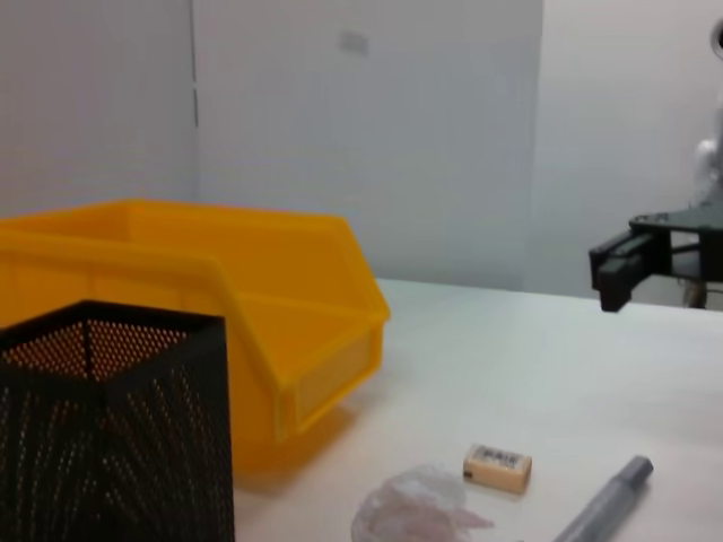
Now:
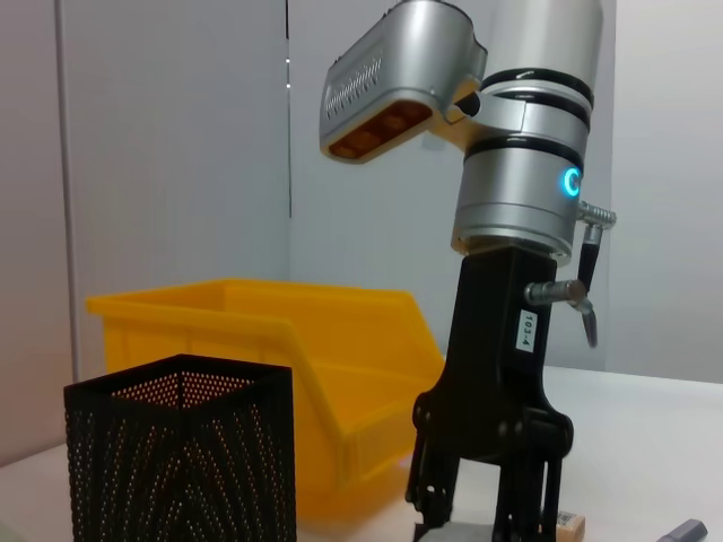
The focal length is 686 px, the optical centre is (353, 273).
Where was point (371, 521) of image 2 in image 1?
[308, 469]
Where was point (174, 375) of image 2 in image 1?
[78, 325]
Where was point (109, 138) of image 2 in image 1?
out of view
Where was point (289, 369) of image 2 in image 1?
[222, 319]
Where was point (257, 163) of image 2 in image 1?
[157, 65]
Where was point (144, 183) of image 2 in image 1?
[24, 86]
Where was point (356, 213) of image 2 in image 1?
[270, 126]
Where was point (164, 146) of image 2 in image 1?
[47, 42]
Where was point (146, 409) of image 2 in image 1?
[48, 379]
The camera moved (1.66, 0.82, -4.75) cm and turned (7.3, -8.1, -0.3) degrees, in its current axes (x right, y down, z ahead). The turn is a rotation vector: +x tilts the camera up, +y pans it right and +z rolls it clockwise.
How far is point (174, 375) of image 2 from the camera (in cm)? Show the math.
Same point in image 1: (78, 325)
Lens distortion: small
Without the rotation = (78, 325) rotated by (-7.3, 8.1, 0.3) degrees = (181, 409)
Parallax in y = 409 − 375 = 34 px
Pixels from centre = 409 − 273 = 136 px
Depth = (focal length × move down − pixels from centre × move ahead) ÷ parallax = (686 × 0.82 − 136 × (-4.75)) ÷ 34 = (562.52 − (-646)) ÷ 34 = 1208.52 ÷ 34 = 35.5 cm
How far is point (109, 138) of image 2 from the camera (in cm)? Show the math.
Same point in image 1: out of view, so can't triangulate
Estimated depth ≈ 59.4 cm
